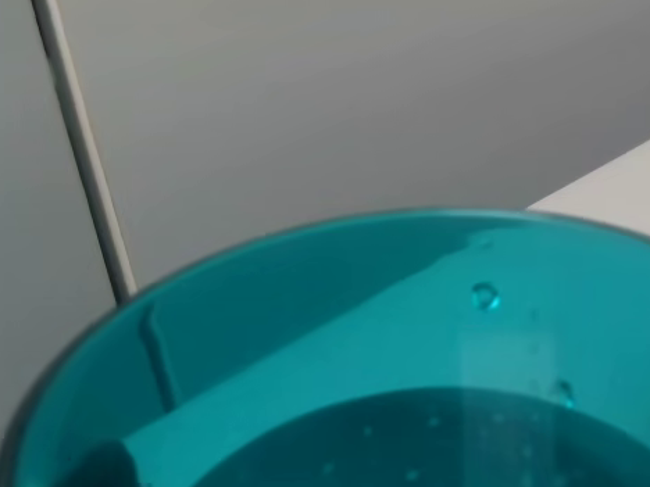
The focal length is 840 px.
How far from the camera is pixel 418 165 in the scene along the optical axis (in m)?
0.44

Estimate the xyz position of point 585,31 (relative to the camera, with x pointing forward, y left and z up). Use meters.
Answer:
(0.456, -0.141, 0.115)

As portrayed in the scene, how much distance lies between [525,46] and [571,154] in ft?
0.28

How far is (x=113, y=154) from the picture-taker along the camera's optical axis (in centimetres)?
34.8

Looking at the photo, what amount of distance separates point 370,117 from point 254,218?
0.07 meters

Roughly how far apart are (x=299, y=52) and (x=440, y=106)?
0.09 meters

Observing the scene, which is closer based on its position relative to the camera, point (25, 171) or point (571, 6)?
point (25, 171)

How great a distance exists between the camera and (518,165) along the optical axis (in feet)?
1.57

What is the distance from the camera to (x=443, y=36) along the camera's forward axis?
409 mm

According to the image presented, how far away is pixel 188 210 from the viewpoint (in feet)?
1.24

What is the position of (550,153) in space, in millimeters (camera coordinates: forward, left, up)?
(486, -131, 52)

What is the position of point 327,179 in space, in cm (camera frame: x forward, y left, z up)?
(41.2, -0.1, 3.1)

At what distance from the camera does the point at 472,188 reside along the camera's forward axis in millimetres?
465

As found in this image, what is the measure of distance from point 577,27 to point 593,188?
0.18 m

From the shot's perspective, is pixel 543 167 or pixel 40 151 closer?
pixel 40 151

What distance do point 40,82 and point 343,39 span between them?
133 millimetres

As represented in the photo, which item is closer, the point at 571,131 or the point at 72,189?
the point at 72,189

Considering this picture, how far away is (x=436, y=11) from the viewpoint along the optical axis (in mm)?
401

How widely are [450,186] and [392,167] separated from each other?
1.72 inches

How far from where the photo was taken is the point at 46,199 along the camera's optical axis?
33.9cm

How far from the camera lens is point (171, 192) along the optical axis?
0.37 m
